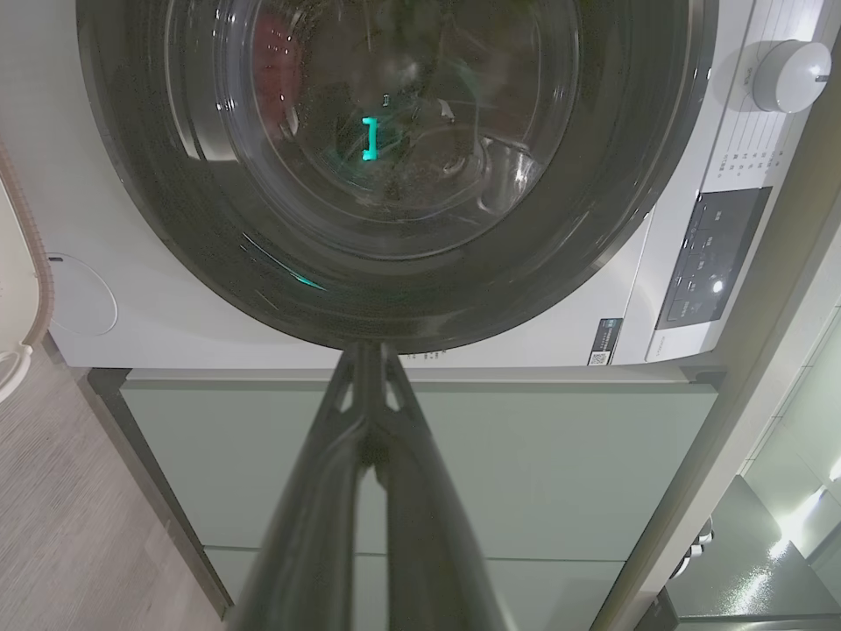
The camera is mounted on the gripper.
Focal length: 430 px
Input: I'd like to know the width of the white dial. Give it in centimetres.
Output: approx. 5.3 centimetres
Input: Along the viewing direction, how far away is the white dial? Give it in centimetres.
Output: approx. 32.0 centimetres
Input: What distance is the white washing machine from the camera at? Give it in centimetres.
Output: approx. 50.4 centimetres
